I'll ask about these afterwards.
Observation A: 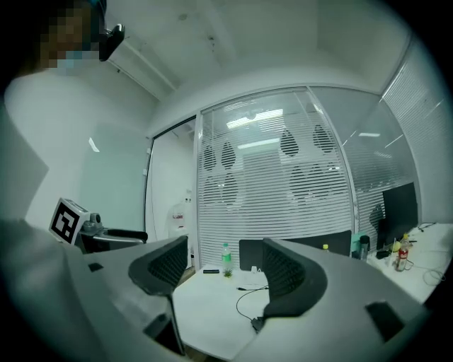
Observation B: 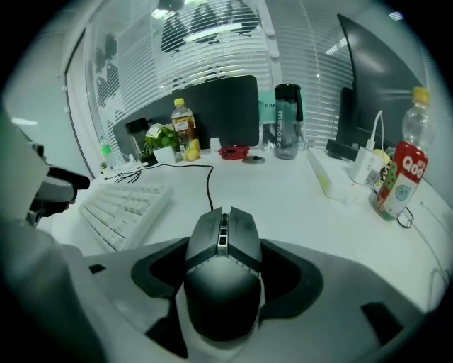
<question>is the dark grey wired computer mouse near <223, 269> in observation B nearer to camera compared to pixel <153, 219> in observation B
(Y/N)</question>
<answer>Y</answer>
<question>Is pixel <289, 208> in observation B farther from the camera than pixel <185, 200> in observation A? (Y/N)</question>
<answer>N</answer>
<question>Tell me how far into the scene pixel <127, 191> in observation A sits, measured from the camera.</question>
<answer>102.6 cm</answer>
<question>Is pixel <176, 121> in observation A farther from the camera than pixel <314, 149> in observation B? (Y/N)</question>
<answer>Y</answer>
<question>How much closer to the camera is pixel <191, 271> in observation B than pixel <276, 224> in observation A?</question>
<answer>61.5 cm</answer>
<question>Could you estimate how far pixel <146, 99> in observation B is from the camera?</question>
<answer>36.2 cm</answer>
